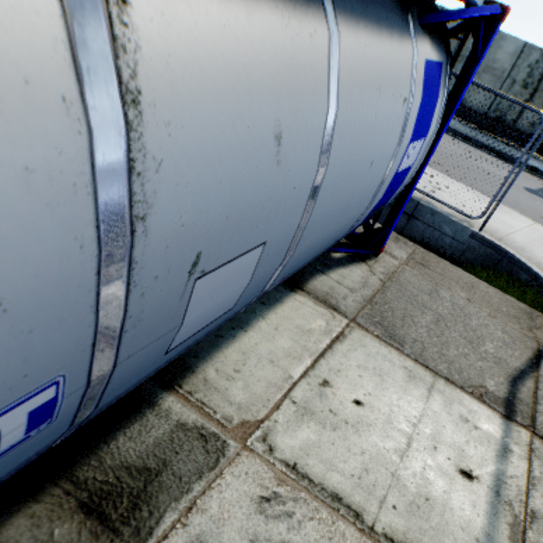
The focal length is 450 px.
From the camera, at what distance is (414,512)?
117 inches

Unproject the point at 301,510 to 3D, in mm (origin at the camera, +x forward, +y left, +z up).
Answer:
(2756, -196, -1559)

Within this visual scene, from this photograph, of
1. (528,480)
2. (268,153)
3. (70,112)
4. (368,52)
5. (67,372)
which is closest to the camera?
(70,112)

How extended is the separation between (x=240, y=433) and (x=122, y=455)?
0.81 m

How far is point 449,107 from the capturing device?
5198 mm

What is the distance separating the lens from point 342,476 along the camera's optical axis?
306 cm

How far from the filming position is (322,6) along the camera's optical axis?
2.28 m

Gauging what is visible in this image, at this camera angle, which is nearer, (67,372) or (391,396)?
(67,372)

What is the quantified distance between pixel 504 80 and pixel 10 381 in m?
22.1

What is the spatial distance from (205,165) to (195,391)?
2.12m

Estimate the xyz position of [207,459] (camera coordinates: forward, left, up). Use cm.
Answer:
(287, 42, -126)

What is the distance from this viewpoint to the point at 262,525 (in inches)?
102

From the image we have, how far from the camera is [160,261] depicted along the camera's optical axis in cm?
165

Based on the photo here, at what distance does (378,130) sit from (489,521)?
2987mm

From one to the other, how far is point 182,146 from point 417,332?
4078 mm

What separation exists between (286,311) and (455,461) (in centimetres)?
206

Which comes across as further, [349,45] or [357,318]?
[357,318]

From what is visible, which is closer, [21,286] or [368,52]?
[21,286]

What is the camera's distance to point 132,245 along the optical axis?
1.47 meters

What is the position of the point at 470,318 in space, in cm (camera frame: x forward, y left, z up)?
(561, -256, -62)

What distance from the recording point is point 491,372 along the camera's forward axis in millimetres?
4730

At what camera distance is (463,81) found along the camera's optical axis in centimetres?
506

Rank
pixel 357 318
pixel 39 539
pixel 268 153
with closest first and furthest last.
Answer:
1. pixel 268 153
2. pixel 39 539
3. pixel 357 318
